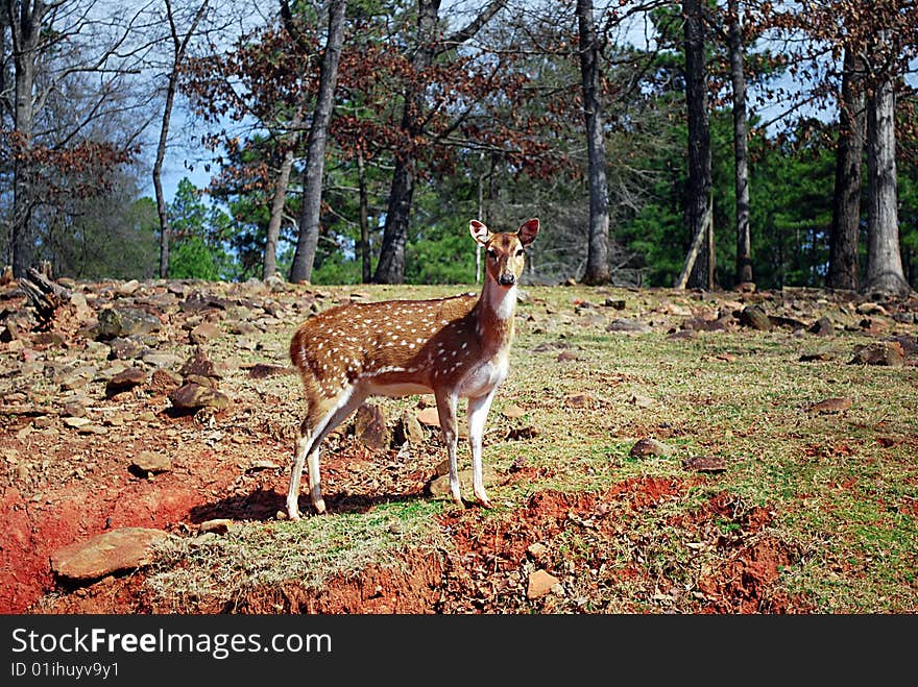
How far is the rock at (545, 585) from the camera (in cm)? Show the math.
Endpoints: (527, 586), (560, 586)
Physical size ≈ 20.7 cm
Size in the image = 560 - 527 = 33 px
Focal length ≈ 1000 px
Distance = focal length · physical size / size in the image = 1000 · 20.7 / 33 = 627.3 cm
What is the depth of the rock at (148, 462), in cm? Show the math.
Endpoints: (130, 465), (172, 465)
Physical size ≈ 35.9 cm
Size in the image = 172 - 130 = 42 px
Distance = focal length · physical size / size in the image = 1000 · 35.9 / 42 = 854.8 cm
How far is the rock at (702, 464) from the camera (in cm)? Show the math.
Endpoints: (682, 464), (727, 465)
Physical size ≈ 33.6 cm
Size in the image = √((727 - 682)² + (465 - 464)²) = 45 px
Distance = focal length · physical size / size in the image = 1000 · 33.6 / 45 = 746.7 cm
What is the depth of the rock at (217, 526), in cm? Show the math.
Endpoints: (199, 525), (230, 527)
Physical size ≈ 22.9 cm
Size in the image = √((230 - 199)² + (527 - 525)²) = 31 px
Distance = focal length · physical size / size in the image = 1000 · 22.9 / 31 = 738.7 cm
